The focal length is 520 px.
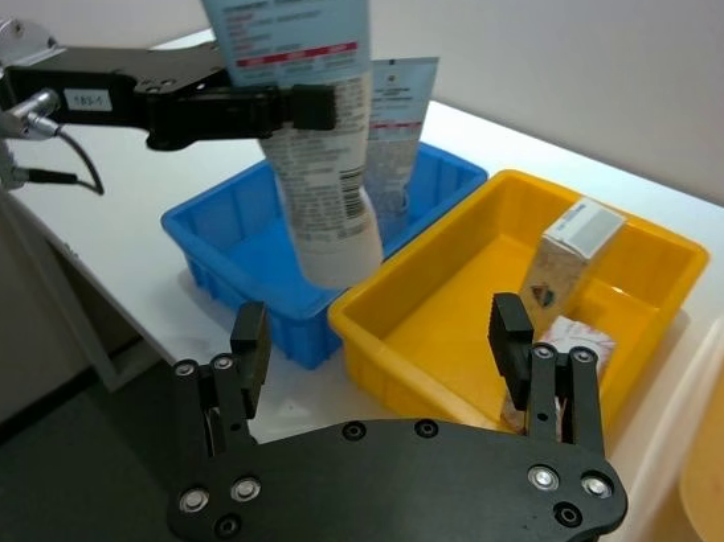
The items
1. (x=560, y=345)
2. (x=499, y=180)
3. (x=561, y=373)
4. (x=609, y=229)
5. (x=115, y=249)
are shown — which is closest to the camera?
(x=561, y=373)

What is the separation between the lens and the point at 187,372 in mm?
150

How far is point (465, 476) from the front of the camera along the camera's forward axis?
0.108m

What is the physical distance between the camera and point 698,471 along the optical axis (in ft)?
1.126

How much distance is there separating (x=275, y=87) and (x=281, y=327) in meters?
0.216

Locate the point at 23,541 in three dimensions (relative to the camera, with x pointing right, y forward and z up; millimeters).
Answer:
(-618, 953, -494)

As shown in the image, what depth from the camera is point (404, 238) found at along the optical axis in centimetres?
40.9

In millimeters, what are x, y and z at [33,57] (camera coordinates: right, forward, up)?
(-154, 238, 101)

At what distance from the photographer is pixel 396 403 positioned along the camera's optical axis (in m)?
0.362

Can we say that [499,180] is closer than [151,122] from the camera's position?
No

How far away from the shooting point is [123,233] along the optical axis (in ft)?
1.775

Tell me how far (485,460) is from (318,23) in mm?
174

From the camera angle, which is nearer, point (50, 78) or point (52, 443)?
point (50, 78)

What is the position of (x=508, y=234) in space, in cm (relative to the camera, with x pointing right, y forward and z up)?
(13.7, 48.6, 3.4)

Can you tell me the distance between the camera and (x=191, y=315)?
46.3 cm

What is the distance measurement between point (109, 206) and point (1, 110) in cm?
37.0

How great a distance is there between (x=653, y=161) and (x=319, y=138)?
447 mm

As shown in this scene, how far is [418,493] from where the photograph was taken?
106 mm

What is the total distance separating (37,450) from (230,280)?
3.126 ft

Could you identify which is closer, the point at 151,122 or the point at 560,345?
the point at 151,122

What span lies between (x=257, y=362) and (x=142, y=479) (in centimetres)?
102.8

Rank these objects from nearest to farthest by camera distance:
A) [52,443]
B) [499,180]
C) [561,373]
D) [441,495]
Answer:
1. [441,495]
2. [561,373]
3. [499,180]
4. [52,443]

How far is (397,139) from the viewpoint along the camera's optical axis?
1.337ft
